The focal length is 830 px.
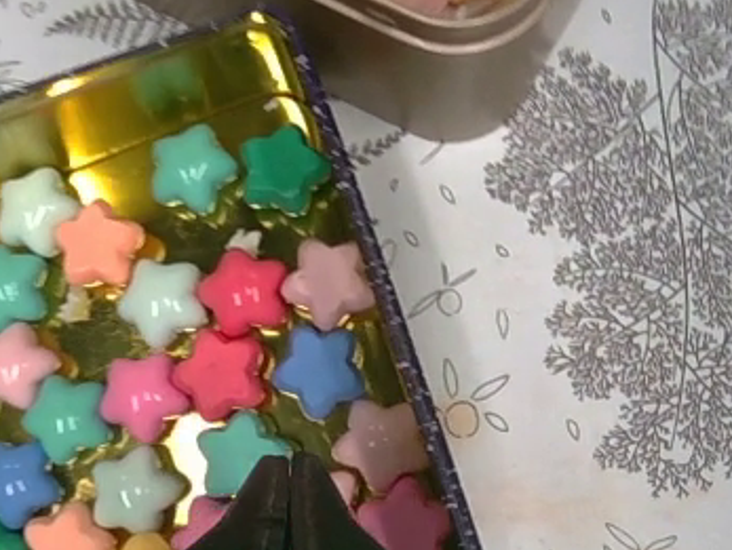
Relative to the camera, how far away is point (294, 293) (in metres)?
0.209

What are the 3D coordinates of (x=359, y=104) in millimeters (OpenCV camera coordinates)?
(-2, -46, 233)

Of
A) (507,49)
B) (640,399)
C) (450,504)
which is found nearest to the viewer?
(450,504)

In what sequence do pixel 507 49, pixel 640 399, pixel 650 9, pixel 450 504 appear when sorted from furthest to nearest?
pixel 650 9 > pixel 640 399 > pixel 507 49 > pixel 450 504

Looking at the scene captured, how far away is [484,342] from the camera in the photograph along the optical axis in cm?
22.2

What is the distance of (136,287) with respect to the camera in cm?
21.5

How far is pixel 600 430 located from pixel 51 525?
0.143m

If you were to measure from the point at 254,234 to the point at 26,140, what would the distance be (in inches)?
2.45

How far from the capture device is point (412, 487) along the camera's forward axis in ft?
0.651

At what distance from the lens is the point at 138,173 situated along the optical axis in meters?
0.227

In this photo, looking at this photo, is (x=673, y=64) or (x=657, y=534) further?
(x=673, y=64)

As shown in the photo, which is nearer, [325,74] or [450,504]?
[450,504]

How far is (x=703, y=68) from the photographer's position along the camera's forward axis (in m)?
0.233

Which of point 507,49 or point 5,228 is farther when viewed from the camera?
point 5,228

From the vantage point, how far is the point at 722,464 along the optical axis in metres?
0.211

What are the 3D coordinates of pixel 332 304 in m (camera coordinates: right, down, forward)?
(-0.009, 0.008, 0.208)

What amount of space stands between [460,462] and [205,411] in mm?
68

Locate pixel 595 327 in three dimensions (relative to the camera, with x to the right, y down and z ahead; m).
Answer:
(0.059, 0.014, 0.221)

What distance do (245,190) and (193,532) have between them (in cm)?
8.8

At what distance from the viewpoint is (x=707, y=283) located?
22.1 cm

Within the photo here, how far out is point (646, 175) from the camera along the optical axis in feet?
0.748

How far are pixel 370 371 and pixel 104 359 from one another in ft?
0.239

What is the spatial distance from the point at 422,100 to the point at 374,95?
0.016m
